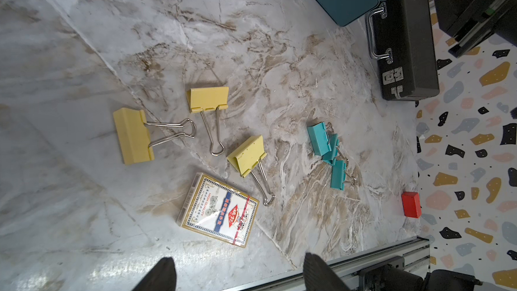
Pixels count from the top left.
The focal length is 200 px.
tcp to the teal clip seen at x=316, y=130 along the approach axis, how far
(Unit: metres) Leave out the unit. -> 0.245
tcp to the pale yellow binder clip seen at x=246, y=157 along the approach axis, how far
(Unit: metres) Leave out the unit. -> 0.162
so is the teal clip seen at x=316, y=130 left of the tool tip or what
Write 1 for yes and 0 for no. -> 0
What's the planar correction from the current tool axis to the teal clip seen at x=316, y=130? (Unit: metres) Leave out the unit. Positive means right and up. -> [0.128, -0.027]
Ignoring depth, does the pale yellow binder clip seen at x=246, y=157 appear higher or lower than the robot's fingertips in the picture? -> higher
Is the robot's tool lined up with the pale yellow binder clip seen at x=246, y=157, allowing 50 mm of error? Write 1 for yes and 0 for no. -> 1
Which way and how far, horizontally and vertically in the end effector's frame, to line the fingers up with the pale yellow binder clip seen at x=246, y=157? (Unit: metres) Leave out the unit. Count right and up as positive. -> [0.009, -0.030]
